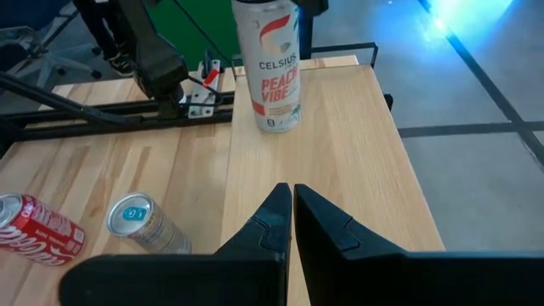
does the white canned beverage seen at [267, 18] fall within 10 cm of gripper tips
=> no
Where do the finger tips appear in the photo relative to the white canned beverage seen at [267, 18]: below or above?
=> below
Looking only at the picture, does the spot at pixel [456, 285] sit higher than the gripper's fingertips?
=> no
